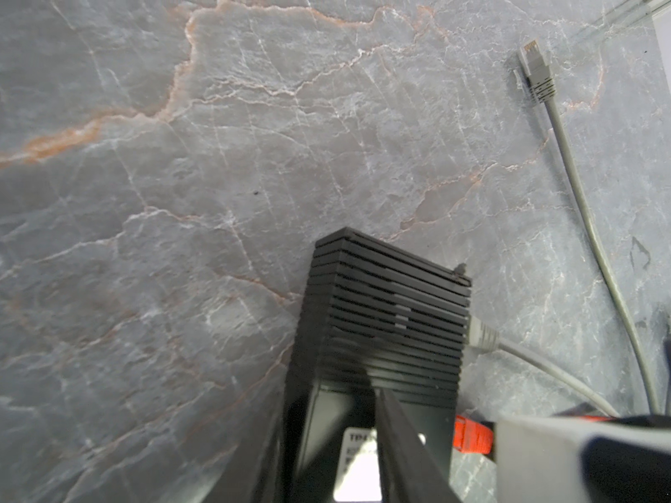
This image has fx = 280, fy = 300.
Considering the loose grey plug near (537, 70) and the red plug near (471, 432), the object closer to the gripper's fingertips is the red plug.
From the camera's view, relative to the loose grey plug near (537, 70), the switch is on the left.
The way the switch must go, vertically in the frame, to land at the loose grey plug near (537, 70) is up.
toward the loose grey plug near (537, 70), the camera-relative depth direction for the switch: farther
